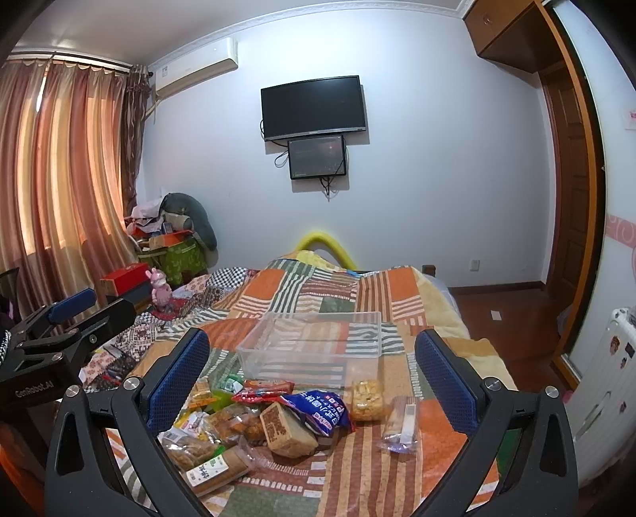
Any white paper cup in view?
Nope.
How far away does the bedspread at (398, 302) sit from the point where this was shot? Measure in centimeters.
76.9
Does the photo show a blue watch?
Nope.
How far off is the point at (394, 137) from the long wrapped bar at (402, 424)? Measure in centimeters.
173.3
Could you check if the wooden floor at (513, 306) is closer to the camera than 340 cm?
Yep.
